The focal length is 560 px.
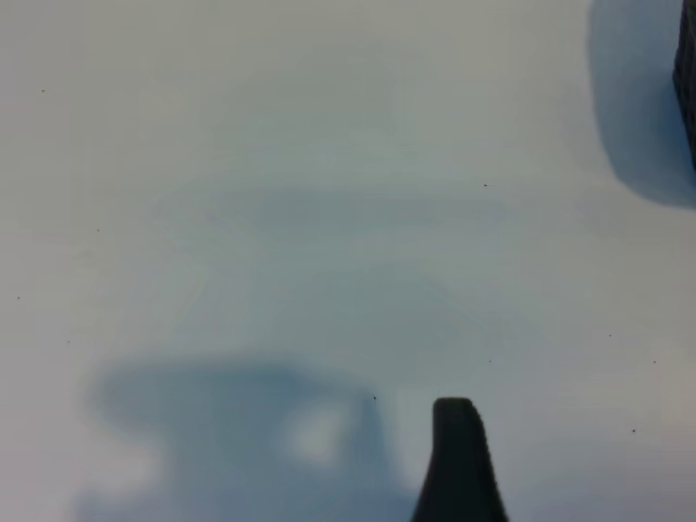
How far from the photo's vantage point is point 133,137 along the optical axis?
37.8 centimetres

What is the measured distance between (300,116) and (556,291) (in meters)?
0.200

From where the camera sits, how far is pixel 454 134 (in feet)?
1.234

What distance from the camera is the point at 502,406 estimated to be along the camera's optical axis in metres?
0.303

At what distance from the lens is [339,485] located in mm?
293

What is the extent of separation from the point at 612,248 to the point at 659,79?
147mm

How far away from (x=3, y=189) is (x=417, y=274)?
0.268 m

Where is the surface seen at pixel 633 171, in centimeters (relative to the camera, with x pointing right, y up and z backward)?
(17.8, 4.8, -36.3)

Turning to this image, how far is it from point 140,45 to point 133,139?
0.085 metres

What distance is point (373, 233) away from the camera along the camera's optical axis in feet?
1.128

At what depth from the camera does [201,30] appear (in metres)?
0.419

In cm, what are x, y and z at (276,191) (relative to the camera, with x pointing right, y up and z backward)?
(-5.0, 3.5, -35.8)

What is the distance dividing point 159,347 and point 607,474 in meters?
0.248

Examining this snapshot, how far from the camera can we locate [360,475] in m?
0.294

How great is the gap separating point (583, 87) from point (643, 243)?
0.124m

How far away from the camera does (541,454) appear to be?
0.293 m

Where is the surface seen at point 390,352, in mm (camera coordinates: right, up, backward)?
(20, -59, -311)

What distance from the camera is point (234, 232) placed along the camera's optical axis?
13.64 inches
